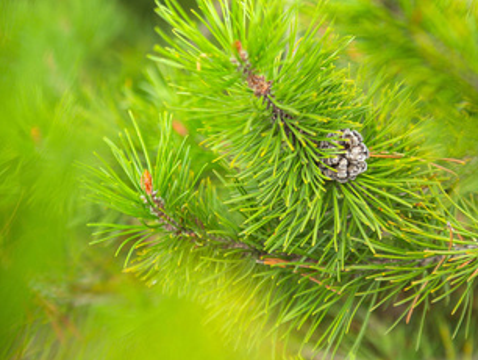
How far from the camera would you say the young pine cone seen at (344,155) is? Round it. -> 17 inches
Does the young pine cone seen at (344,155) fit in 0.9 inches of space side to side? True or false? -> false
